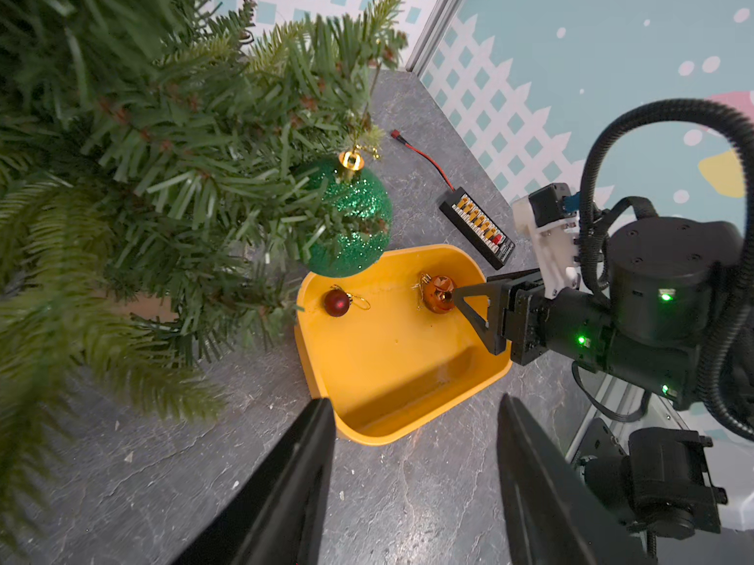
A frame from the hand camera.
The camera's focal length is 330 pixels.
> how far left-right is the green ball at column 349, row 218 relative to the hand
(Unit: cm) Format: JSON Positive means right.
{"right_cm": -2.3}
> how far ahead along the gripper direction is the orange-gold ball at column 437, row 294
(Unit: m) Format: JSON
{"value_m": 0.299}
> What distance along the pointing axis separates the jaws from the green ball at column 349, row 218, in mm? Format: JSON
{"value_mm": 54}
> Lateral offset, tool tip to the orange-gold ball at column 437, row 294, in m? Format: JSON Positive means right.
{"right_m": 0.034}
